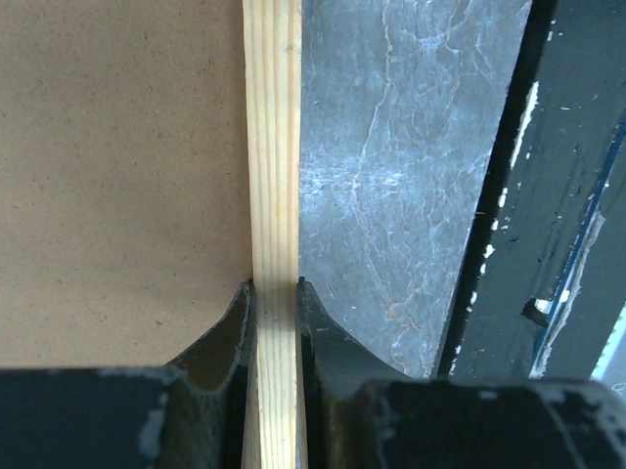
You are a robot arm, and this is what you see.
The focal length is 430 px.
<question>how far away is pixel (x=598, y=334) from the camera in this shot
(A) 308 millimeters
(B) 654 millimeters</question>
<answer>A</answer>
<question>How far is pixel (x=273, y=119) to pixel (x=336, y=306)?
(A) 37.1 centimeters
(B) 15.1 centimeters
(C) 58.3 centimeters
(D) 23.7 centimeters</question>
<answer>B</answer>
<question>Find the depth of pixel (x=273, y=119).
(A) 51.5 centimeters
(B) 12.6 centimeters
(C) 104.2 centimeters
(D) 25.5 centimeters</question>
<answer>B</answer>
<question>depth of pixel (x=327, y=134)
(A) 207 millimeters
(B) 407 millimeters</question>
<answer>A</answer>
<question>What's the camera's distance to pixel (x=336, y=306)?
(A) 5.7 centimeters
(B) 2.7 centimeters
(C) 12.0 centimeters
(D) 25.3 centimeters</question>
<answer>D</answer>
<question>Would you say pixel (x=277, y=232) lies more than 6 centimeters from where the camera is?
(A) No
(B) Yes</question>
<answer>B</answer>
